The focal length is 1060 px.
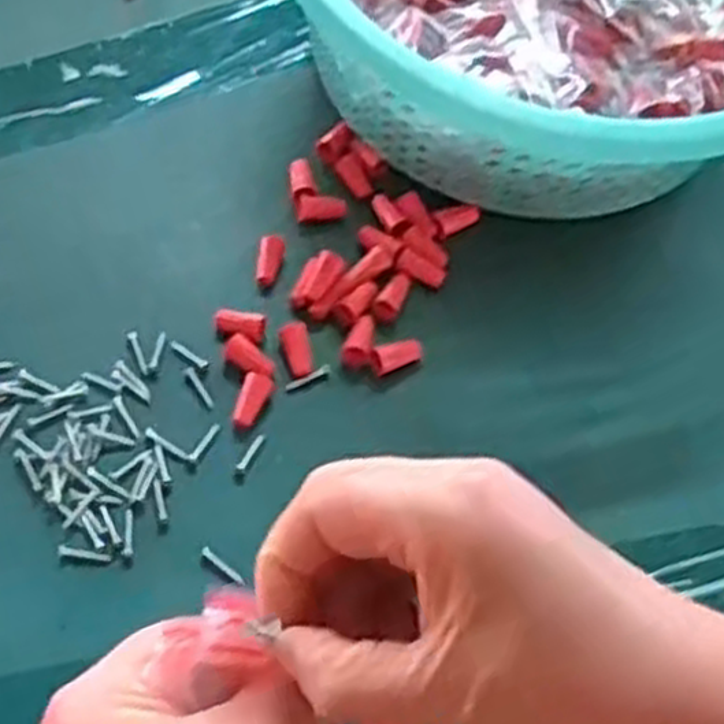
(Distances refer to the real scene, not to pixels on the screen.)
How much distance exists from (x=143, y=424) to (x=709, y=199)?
29.9 centimetres

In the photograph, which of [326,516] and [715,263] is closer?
[326,516]

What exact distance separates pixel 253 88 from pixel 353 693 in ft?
1.20

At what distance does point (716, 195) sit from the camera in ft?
1.78

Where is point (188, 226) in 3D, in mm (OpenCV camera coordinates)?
(-82, -64, 500)

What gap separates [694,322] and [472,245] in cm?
10.8

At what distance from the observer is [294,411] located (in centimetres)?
45.3

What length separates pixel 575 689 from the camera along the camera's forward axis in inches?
10.62

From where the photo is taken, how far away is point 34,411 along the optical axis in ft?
1.44

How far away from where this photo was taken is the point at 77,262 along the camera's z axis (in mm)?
484

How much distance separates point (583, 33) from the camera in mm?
505

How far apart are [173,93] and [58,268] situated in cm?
12.6

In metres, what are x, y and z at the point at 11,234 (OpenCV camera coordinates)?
(-0.163, -0.059, 0.487)

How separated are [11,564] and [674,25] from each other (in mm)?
374

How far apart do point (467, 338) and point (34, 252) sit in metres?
0.20

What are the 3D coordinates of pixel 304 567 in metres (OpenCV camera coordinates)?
(-0.016, 0.056, 0.287)

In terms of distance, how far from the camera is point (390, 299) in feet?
1.58

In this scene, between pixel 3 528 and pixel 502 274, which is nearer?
pixel 3 528

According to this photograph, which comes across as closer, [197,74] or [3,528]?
[3,528]

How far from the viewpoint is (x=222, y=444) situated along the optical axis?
0.44 metres

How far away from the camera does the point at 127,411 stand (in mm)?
445

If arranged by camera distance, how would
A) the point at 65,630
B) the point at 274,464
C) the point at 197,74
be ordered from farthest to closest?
the point at 197,74
the point at 274,464
the point at 65,630

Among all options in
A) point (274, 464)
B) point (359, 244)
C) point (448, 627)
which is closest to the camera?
point (448, 627)
